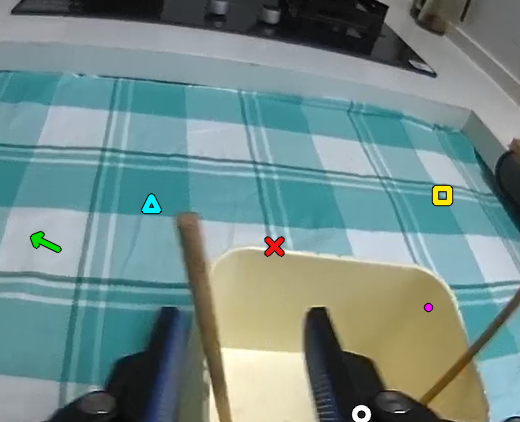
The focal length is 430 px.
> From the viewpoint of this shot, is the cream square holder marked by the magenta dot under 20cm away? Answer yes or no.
No
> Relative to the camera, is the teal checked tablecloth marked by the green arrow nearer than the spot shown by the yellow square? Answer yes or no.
Yes
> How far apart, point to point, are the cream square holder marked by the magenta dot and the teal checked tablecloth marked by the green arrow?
32.2cm
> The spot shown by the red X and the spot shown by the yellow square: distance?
28.4cm
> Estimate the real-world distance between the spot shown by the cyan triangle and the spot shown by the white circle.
36.0cm
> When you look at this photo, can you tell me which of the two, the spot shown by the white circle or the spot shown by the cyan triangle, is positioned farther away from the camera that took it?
The spot shown by the cyan triangle
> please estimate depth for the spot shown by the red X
41.9cm
